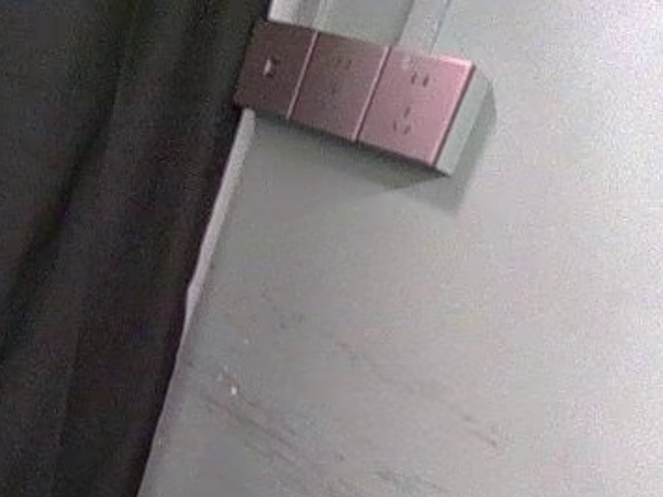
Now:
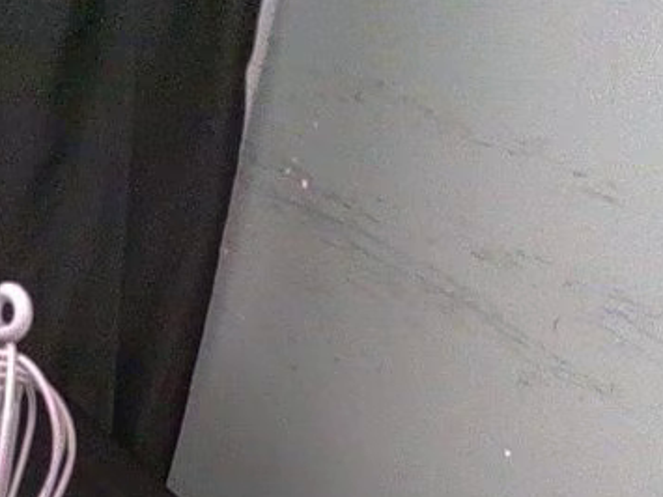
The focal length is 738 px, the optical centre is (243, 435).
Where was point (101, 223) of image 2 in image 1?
[43, 407]
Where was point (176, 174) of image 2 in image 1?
[117, 371]
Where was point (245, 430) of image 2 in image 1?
out of view
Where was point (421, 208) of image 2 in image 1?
[334, 427]
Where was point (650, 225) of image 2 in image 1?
[527, 470]
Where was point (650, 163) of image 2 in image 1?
[526, 418]
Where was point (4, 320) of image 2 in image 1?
out of view
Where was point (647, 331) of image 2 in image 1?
out of view
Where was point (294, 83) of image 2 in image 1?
[229, 302]
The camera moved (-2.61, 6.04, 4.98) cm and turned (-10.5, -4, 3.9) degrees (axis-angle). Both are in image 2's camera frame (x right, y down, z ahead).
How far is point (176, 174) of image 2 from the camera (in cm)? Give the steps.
Match in image 1: (117, 371)
Lens distortion: small
With the camera's turn undone = (117, 371) rotated by (10.5, 4, -3.9) degrees = (158, 240)
Shift in y = 240 - 174 = 66 px
Pixels from centre = 240 - 435 = -195 px
Depth = (focal length * move down - pixels from centre * move ahead) / shift = (738 * 6.04 - (-195) * 4.98) / 66 = (4457.52 - (-971.1)) / 66 = 5428.62 / 66 = 82.3 cm
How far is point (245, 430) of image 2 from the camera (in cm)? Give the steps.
Match in image 1: out of view, so can't triangulate
Depth ≈ 93.3 cm
